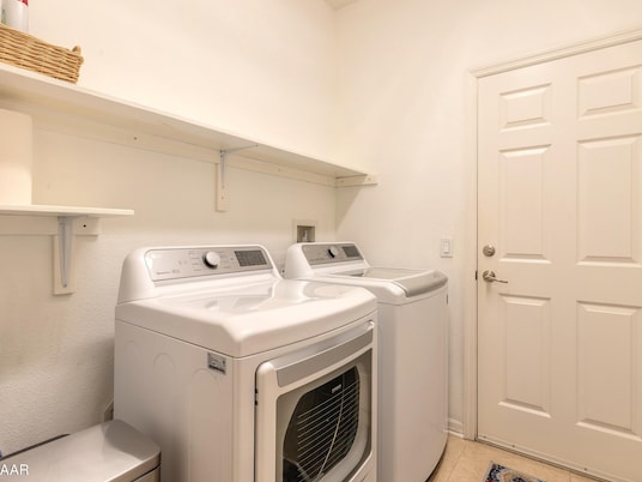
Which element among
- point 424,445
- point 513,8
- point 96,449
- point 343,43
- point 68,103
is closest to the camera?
point 96,449

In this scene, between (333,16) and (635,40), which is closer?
(635,40)

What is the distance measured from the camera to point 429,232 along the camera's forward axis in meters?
2.19

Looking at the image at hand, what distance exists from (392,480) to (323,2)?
9.48 feet

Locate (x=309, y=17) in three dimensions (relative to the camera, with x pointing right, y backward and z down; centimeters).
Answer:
(-8, -236, -153)

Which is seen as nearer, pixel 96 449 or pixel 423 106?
pixel 96 449

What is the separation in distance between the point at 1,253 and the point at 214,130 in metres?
0.81

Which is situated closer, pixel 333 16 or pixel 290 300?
pixel 290 300

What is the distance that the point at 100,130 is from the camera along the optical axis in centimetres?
130

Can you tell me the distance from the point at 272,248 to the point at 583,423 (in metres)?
1.85

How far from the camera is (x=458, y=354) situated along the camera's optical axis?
6.86ft

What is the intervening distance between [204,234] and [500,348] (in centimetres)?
172

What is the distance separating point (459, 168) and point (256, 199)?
1213mm

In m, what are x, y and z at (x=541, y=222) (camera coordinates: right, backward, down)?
(1.17, -1.87, -0.10)

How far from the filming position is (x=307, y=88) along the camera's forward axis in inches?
92.4

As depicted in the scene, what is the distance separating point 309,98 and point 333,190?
2.15 feet

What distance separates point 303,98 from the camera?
231cm

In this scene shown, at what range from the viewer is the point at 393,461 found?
139cm

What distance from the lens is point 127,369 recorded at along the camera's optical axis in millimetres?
1111

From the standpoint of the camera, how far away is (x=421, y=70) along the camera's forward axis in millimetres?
2232

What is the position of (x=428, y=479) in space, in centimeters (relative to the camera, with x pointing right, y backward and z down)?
(51, -170, 114)

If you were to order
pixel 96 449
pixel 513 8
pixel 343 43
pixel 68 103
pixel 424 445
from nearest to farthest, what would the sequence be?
1. pixel 96 449
2. pixel 68 103
3. pixel 424 445
4. pixel 513 8
5. pixel 343 43

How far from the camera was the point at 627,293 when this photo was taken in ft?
5.50
